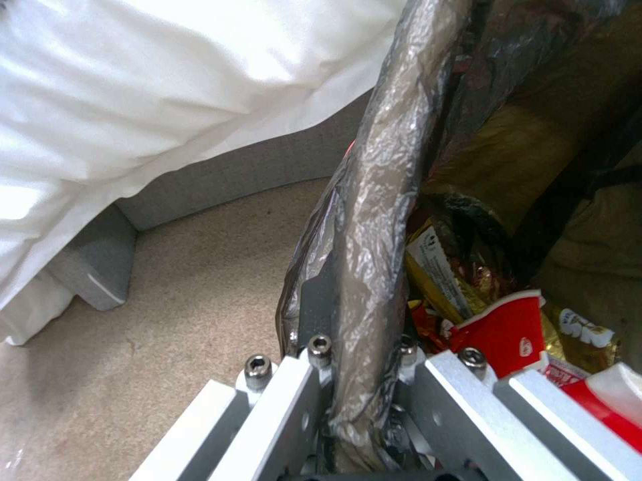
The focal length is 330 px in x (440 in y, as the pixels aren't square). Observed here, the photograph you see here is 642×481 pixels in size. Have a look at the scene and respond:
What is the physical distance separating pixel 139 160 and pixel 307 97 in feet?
0.733

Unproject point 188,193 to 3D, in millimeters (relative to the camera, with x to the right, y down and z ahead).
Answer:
(-267, -76, 663)

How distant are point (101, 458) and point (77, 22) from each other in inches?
18.15

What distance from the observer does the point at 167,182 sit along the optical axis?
641 millimetres

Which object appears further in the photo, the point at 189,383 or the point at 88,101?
the point at 189,383

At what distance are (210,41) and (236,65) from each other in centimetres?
3.0

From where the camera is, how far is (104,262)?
1.971 ft

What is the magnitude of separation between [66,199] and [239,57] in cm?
28.8

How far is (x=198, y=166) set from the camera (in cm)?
62.6

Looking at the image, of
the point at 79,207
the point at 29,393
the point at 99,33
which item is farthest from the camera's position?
the point at 29,393

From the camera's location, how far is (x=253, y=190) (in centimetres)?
67.7

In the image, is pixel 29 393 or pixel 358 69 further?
pixel 29 393

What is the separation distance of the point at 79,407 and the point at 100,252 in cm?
20.2

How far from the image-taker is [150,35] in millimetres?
311

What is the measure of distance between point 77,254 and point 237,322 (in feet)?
0.941

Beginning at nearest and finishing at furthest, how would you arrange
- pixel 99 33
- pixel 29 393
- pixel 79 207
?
1. pixel 99 33
2. pixel 79 207
3. pixel 29 393

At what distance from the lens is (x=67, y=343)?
2.033 ft

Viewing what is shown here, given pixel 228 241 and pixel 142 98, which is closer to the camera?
pixel 142 98

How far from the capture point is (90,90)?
33.8cm

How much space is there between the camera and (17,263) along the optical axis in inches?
15.11

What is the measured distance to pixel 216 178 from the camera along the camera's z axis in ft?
2.129

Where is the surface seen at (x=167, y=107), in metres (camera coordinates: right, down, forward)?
(-0.171, -0.114, 0.364)

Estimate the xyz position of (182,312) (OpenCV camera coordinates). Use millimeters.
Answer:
(-248, 94, 587)
